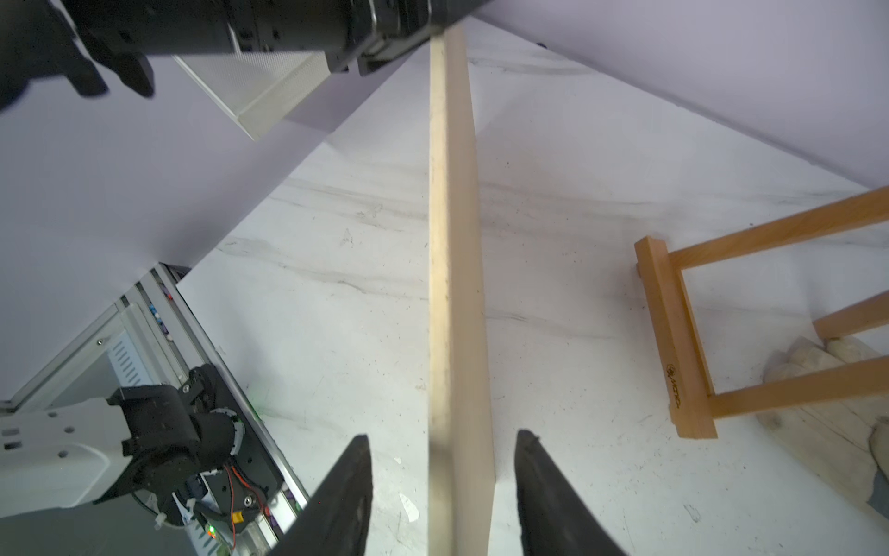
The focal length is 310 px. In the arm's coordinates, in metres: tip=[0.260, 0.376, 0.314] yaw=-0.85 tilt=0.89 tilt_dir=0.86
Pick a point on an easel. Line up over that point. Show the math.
Easel: at (699, 406)
Going straight down, the gripper lands at: (441, 450)
Error right in the picture ≈ 0.205 m
Error up in the picture ≈ 0.022 m
Picture right, in the arm's axes = (cos(yaw), sin(yaw)) = (cos(-0.85), sin(-0.85)) = (0.660, -0.751)
Picture up, in the arm's axes = (-sin(yaw), cos(yaw)) = (0.751, 0.660)
Move = error right · picture right + error up · picture up = 0.205 · (0.660, -0.751) + 0.022 · (0.751, 0.660) = (0.152, -0.139) m
New position = tip + move = (0.260, 0.376) + (0.152, -0.139) = (0.412, 0.237) m
Length of the move = √(0.152² + (-0.139)²) = 0.206 m
Lined up before moving (within 0.02 m)? 0.206 ≥ 0.02, so no
